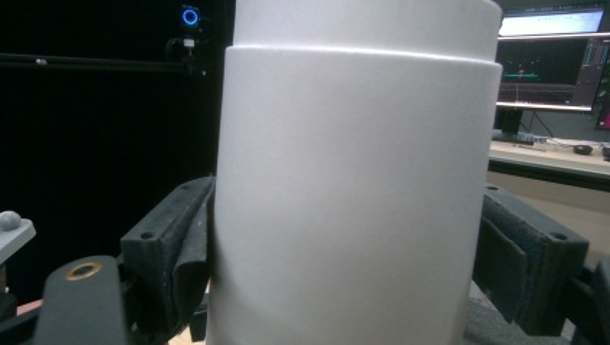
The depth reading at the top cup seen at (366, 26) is 54 mm.
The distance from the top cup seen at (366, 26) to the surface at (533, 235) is 57 mm.
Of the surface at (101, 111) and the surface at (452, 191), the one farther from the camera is the surface at (101, 111).
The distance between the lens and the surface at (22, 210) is 1062 mm.
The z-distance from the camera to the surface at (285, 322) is 66 mm.
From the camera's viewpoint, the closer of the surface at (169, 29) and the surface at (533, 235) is the surface at (533, 235).
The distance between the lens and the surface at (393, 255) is 61 mm.
